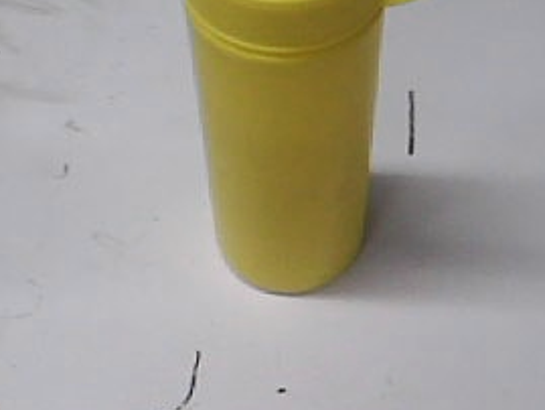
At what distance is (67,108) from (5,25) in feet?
0.21

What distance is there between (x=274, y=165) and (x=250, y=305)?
0.09 meters

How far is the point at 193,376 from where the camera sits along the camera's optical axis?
386 millimetres

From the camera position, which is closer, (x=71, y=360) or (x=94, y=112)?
(x=71, y=360)

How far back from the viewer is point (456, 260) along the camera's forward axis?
0.41m

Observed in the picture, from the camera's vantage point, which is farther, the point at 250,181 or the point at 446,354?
the point at 446,354

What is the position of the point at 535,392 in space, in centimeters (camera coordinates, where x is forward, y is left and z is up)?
(37.8, -10.0, -7.1)

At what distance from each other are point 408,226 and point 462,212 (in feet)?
0.08

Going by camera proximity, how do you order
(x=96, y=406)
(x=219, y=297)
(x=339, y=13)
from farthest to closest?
1. (x=219, y=297)
2. (x=96, y=406)
3. (x=339, y=13)

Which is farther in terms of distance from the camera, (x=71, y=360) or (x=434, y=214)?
(x=434, y=214)

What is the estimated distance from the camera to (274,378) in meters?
0.38

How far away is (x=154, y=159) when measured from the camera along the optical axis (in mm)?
445

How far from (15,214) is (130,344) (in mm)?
83

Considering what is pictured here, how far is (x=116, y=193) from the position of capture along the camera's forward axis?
1.426 feet

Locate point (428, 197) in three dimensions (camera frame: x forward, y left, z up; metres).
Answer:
(0.429, -0.067, 0.003)

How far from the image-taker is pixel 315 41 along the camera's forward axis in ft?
0.93

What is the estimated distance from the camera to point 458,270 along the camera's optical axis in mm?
409

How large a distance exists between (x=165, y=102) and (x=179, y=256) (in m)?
0.08

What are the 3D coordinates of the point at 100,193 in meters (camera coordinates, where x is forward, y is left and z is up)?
(0.435, 0.075, 0.005)

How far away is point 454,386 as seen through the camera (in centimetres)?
38.0

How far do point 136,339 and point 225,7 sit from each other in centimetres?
16.4

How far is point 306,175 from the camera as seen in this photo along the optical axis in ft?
1.10

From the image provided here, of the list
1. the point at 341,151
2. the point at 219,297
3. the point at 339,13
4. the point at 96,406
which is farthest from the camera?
the point at 219,297
